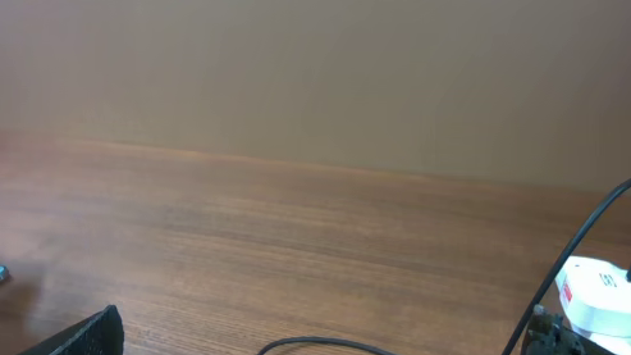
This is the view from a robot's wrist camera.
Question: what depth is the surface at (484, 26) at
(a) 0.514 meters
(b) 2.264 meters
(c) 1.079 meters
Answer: a

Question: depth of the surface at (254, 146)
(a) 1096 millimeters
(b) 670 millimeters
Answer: b

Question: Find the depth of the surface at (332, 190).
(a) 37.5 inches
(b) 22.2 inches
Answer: b

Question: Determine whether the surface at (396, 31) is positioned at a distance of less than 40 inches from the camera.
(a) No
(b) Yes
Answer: b

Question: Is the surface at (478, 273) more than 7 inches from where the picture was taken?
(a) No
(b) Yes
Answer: b

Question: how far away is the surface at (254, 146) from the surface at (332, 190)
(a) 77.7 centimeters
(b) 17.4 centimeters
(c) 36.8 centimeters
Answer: b

